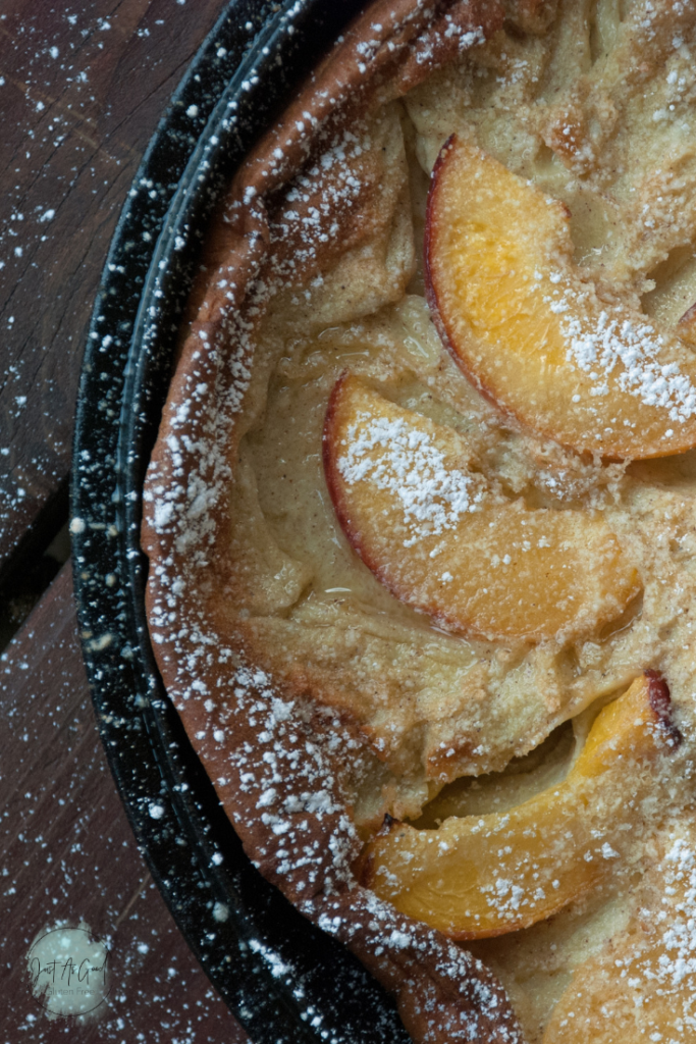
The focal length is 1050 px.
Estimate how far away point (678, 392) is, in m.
0.20
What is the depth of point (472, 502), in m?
0.20
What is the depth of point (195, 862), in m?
0.21
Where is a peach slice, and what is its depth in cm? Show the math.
Location: (530, 834)
Edges: (405, 912), (678, 734)
Apparent size = √((678 - 405)² + (912 - 734)²) = 326 px
True size ≈ 6.2 cm
Depth = focal length · true size / apparent size = 1050 · 6.2 / 326 = 20.0 cm
